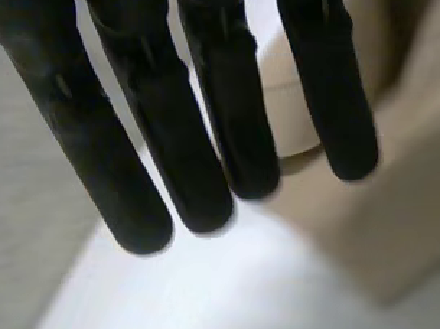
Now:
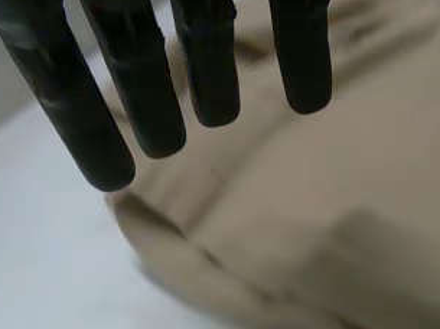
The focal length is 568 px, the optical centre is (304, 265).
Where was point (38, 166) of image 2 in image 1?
[156, 300]
